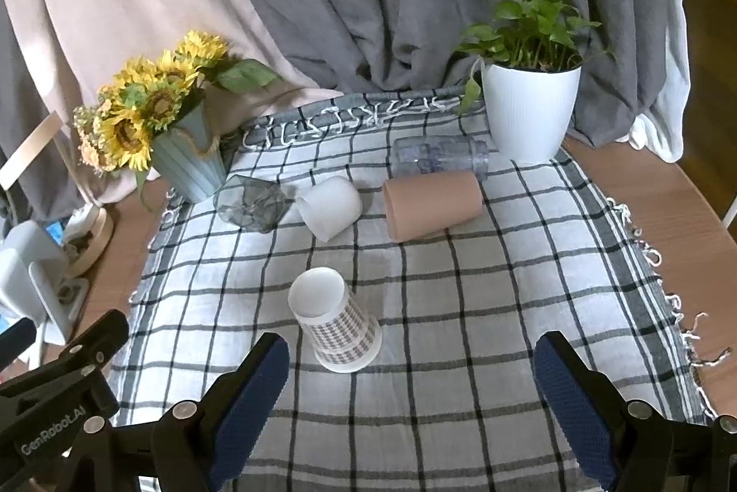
- Trading the positions of the green plant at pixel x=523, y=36 and the patterned paper cup at pixel x=346, y=336, which of them, the green plant or the patterned paper cup at pixel x=346, y=336, moves to the right?
= the patterned paper cup
- Viewing this photo on a small screen that starts at the top and scrolls down, which of the patterned paper cup at pixel x=346, y=336 or the green plant comes into view last?
= the patterned paper cup
- If the green plant tows the patterned paper cup at pixel x=346, y=336 behind it, which way is the pair heading in the image, left or right?
= right
